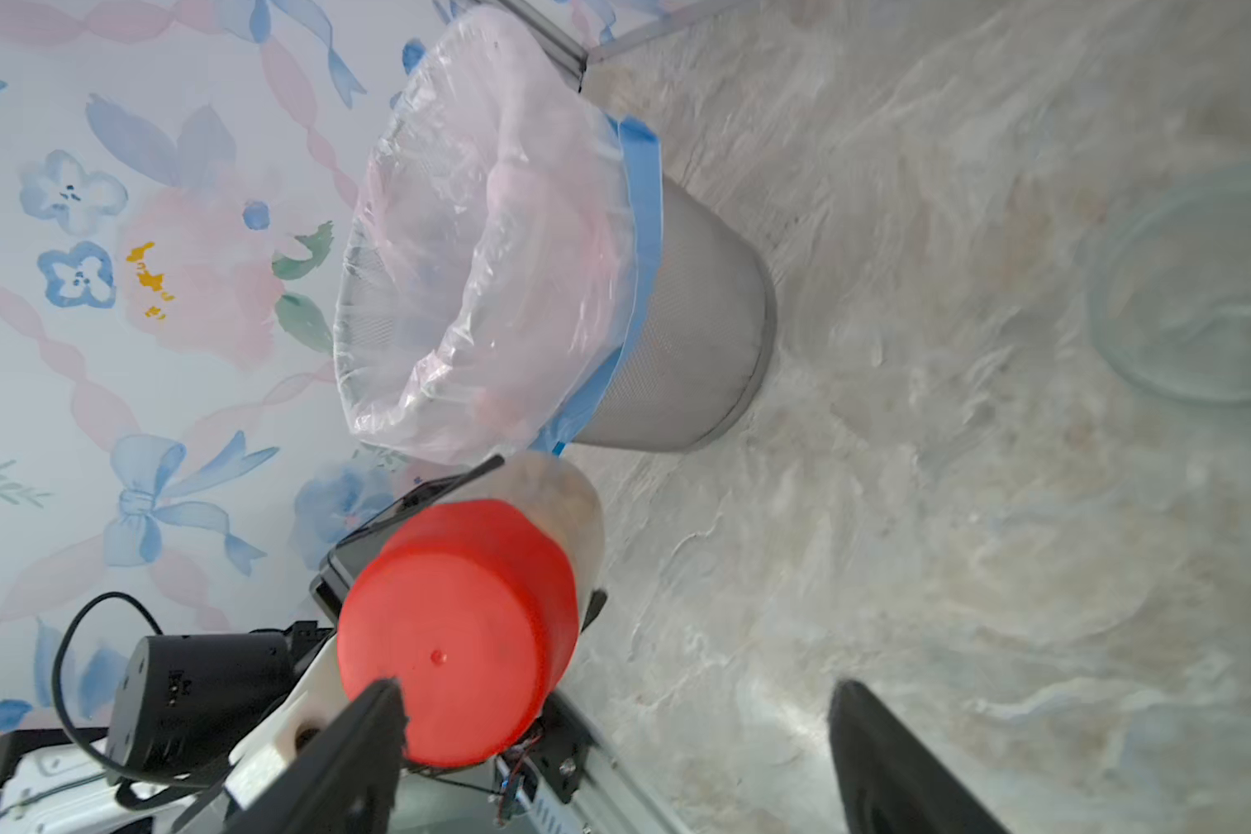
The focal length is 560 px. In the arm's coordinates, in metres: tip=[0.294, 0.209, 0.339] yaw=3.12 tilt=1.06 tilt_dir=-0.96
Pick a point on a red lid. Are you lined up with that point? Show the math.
Red lid: at (462, 621)
Going straight down, the gripper lands at: (1052, 629)
Gap right in the picture: about -0.074 m
Gap up in the picture: about 0.010 m
Picture right, in the arm's axes = (cos(yaw), sin(yaw)) = (cos(3.12), sin(3.12)) = (-1.000, 0.022)
Picture up, in the arm's axes = (-sin(yaw), cos(yaw)) = (-0.022, -1.000)
Move = gap right * picture right + gap up * picture up = -0.074 * (-1.000, 0.022) + 0.010 * (-0.022, -1.000) = (0.074, -0.012) m
Goal = tip + move = (0.294, 0.209) + (0.074, -0.012) = (0.368, 0.197) m
Length of the move = sqrt(0.074^2 + (-0.012)^2) = 0.075 m
Lined up (within 0.02 m)? 0.075 >= 0.02, so no
